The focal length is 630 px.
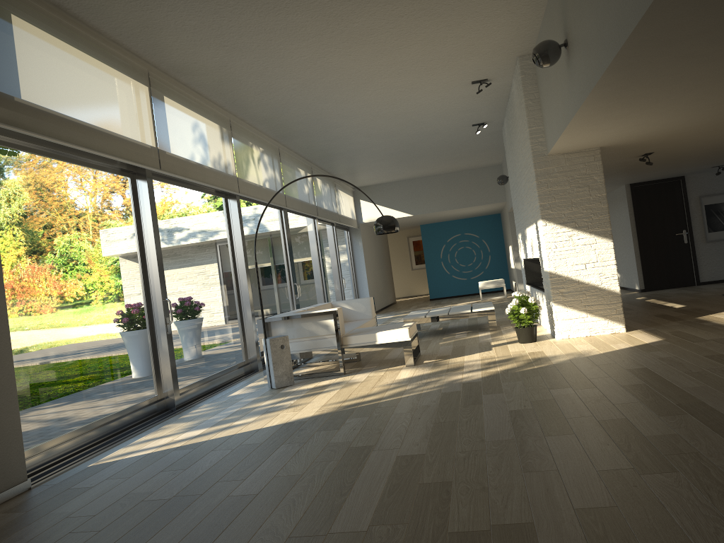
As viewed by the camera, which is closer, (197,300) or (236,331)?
(197,300)

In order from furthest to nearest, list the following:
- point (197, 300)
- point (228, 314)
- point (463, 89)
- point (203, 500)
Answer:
point (463, 89) → point (228, 314) → point (197, 300) → point (203, 500)

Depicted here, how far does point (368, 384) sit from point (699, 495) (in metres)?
3.39

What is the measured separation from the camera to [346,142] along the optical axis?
32.2ft

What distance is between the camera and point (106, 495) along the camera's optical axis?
3189 mm

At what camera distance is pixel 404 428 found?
12.3 feet

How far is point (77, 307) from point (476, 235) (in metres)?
14.3

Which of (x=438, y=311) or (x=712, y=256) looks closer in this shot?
(x=438, y=311)

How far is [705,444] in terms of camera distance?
2.76 m

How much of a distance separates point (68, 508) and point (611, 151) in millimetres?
6282

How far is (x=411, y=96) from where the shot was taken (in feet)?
25.3

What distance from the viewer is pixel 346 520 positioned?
2.45 metres

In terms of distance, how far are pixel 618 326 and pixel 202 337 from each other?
14.0 ft

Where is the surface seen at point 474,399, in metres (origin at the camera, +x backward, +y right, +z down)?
(-4.30, 0.77, 0.93)

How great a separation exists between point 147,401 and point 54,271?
147 cm

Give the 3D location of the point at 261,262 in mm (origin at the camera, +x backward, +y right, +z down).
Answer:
(-7976, -1282, -10)

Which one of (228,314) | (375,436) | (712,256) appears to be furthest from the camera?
(712,256)

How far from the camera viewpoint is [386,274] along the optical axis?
1812 cm

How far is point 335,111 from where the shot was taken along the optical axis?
7.91 metres

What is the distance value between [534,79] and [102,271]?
4704 mm

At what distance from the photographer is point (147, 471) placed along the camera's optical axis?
11.7 feet

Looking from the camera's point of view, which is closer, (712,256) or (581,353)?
(581,353)

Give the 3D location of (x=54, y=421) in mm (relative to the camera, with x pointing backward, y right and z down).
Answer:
(-4112, -2015, 1038)
